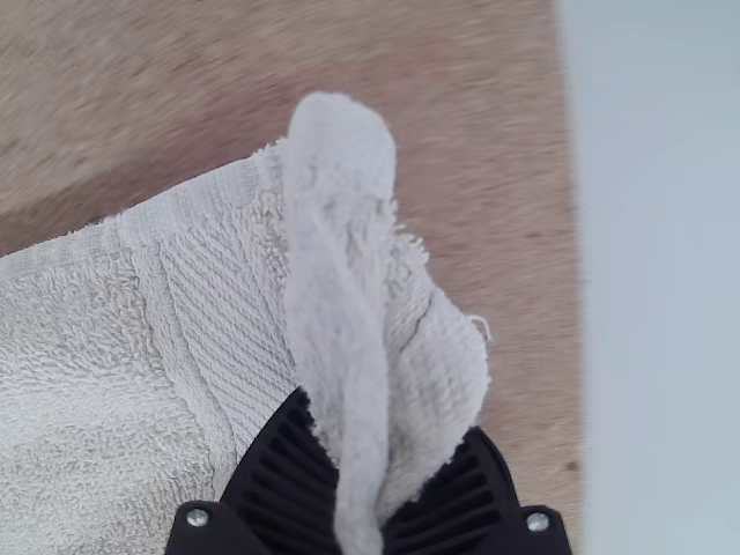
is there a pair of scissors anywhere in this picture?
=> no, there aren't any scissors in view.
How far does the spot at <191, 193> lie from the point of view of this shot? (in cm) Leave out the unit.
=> 12.0
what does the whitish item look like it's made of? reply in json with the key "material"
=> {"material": "terry cloth"}
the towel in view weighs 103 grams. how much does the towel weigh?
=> the towel weighs 103 grams.
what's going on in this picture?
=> a black ribbed gripper is at the bottom edge by a folded-up corner of a whitish terry towel, over a brownish surface with a pale area on the right.
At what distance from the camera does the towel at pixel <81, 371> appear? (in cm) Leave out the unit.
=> 12.6
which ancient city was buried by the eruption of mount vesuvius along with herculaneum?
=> pompeii
